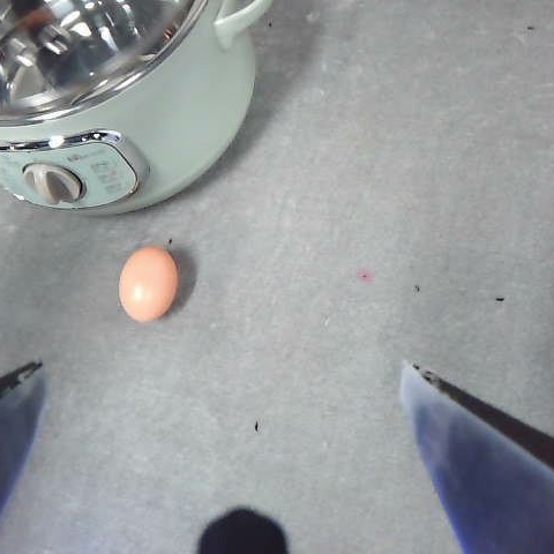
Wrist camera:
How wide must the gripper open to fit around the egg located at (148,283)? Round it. 0.04 metres
